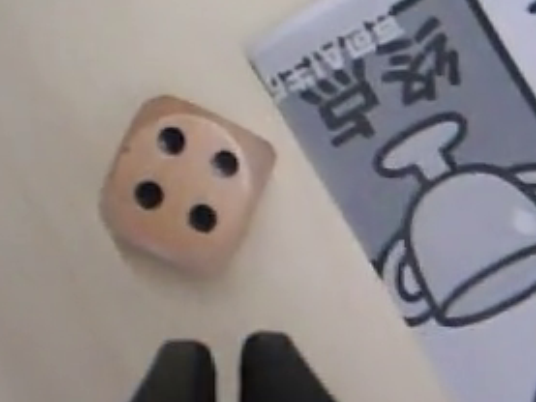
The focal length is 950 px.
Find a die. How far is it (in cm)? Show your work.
Location: (186, 176)
Edge pixels: (153, 254), (216, 114)
Span in the image = √((216 − 153)² + (254 − 114)²) = 154 px
Actual span ≈ 3.0 cm
Depth = focal length × actual span ÷ span in the image = 950 × 3.0 ÷ 154 = 18.5 cm
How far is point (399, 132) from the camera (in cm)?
21.1
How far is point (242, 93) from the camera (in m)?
0.214
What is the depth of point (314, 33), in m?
0.211
